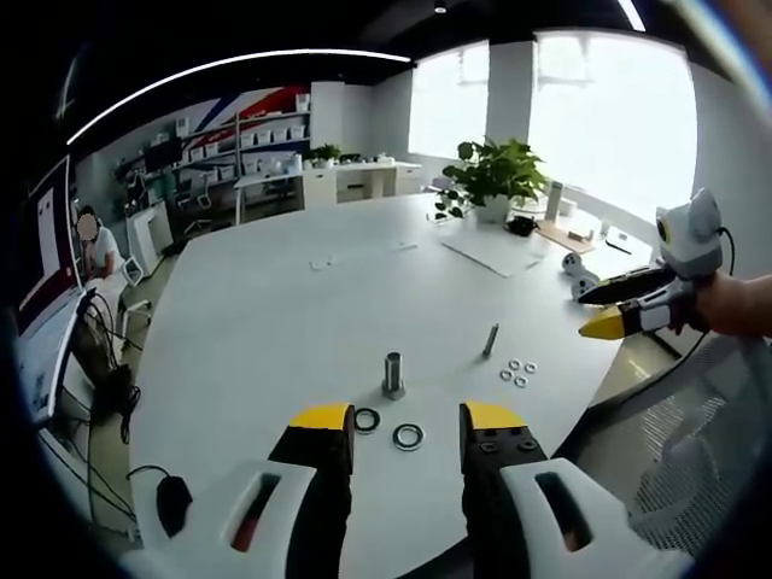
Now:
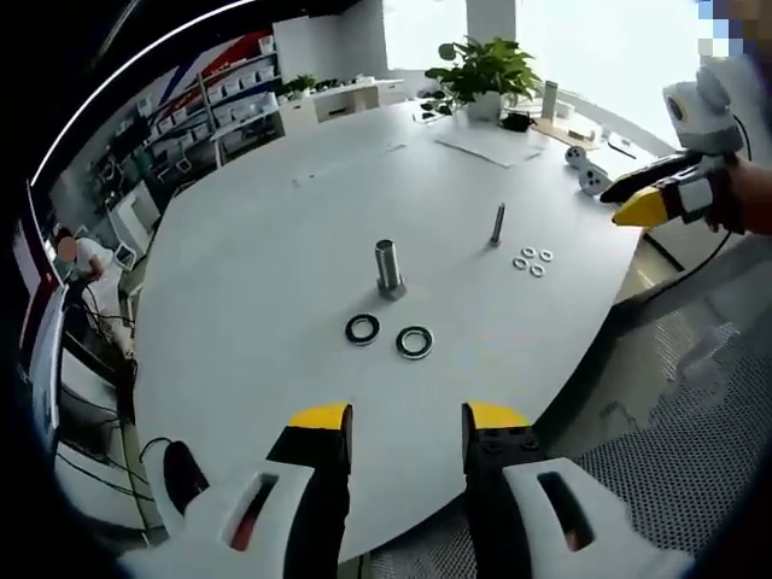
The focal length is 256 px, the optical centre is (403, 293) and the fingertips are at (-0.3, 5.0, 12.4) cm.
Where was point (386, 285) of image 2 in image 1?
[389, 387]
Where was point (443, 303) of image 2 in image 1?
[436, 406]
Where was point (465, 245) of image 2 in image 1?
[460, 355]
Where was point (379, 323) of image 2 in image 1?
[380, 418]
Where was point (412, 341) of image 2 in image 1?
[406, 436]
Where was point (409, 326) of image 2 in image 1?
[405, 423]
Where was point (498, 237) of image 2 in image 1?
[490, 350]
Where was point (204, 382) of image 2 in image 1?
[207, 431]
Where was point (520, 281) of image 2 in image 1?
[505, 390]
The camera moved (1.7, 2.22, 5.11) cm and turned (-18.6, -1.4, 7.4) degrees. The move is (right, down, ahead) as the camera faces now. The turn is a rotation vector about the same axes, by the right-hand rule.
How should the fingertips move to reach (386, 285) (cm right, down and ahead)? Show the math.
Match in image 1: (389, 387)
Lens distortion: small
Without the rotation = (389, 387) rotated by (18.6, 1.4, -7.4) degrees = (402, 301)
Shift in x = 402 - 386 = 16 px
Pixels from centre = 402 - 403 = -1 px
Depth = (focal length * move right - pixels from centre * move ahead) / shift = (256 * 1.7 - (-1) * 5.11) / 16 = (435.2 - (-5.11)) / 16 = 440.31 / 16 = 27.5 cm
Right of the camera = (x - centre x) * depth / focal length = (386 - 403) * 27.5 / 256 = -1.8 cm
Down from the camera = (y - centre y) * depth / focal length = (285 - 293) * 27.5 / 256 = -0.9 cm
Offset = (right, down, depth) - fingertips = (-1.8, -0.9, 27.5) - (-0.3, 5.0, 12.4) = (-1.5, -5.9, 15.1) cm
Would the fingertips close on that exact spot? no
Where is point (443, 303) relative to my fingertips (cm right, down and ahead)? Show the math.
Match in image 1: (436, 406)
Lens distortion: small
Without the rotation = (436, 406) rotated by (18.6, 1.4, -7.4) degrees = (448, 312)
Shift in y = 312 - 303 = 9 px, too small to triangulate
Depth by eye ~ 27.5 cm
Right of the camera = (x - centre x) * depth / focal length = (443 - 403) * 27.5 / 256 = 4.3 cm
Down from the camera = (y - centre y) * depth / focal length = (303 - 293) * 27.5 / 256 = 1.1 cm
Offset = (right, down, depth) - fingertips = (4.3, 1.1, 27.5) - (-0.3, 5.0, 12.4) = (4.6, -3.9, 15.1) cm
Would the fingertips close on that exact spot? no
